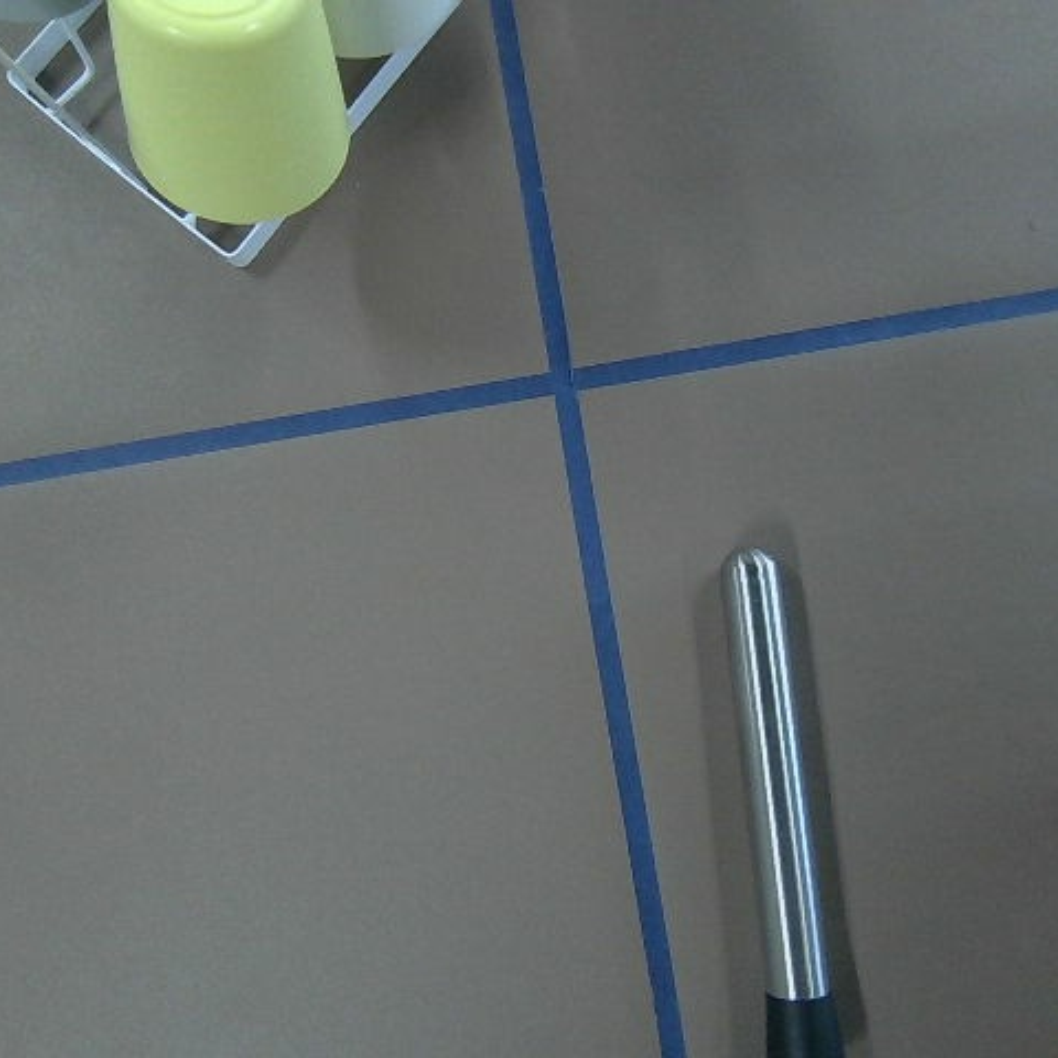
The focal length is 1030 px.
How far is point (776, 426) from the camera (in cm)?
42.7
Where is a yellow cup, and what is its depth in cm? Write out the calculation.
Position in the image: (230, 82)
Edges: (127, 119), (340, 87)
Span in the image = sqrt((340 - 127)^2 + (119 - 87)^2) = 215 px
Real span: about 6.8 cm
Depth = focal length * real span / span in the image = 1030 * 6.8 / 215 = 32.6 cm
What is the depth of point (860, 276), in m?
0.430
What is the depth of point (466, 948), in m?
0.416
